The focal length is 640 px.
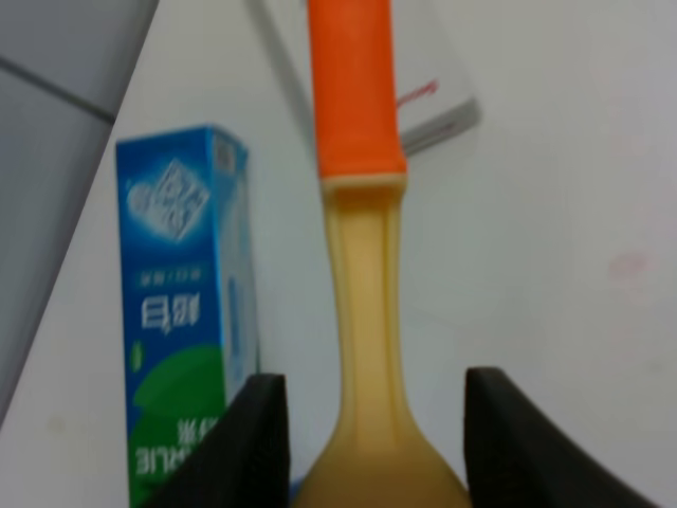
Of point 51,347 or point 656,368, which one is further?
point 51,347

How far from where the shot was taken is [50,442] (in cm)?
37.2

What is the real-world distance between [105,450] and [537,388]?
23.9cm

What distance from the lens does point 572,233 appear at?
0.31 meters

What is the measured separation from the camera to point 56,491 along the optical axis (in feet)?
1.19

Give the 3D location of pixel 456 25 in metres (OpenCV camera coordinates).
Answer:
(0.060, -0.125, 0.347)

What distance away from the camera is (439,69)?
0.32 metres

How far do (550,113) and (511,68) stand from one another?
1.30 inches

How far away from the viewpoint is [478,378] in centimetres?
11.5

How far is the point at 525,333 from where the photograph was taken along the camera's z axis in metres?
0.31

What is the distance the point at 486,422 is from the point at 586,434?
0.21 meters

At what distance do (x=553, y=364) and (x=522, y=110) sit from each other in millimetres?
128

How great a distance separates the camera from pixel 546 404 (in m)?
0.30

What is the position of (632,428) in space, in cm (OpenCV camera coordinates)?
(12.9, 7.6, 29.1)

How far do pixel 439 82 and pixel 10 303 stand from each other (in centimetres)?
27.0

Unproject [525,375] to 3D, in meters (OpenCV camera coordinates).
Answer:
(0.086, 0.056, 0.307)

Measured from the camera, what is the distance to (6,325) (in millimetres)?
369

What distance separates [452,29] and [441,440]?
0.21m

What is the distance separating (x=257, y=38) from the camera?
38.1 centimetres
